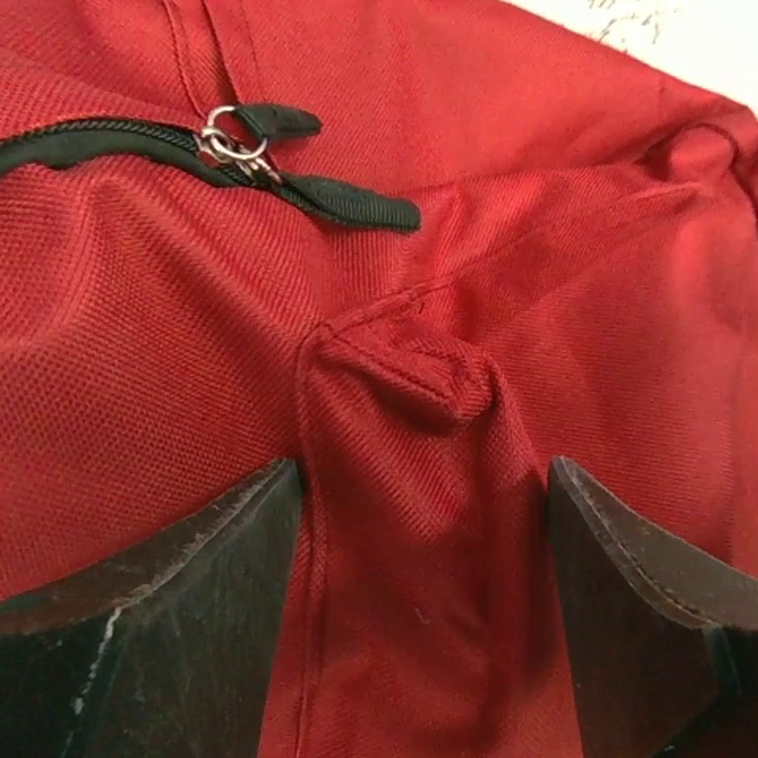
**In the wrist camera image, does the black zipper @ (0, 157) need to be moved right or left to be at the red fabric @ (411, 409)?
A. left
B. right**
B

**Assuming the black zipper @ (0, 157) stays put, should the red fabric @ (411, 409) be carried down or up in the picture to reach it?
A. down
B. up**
B

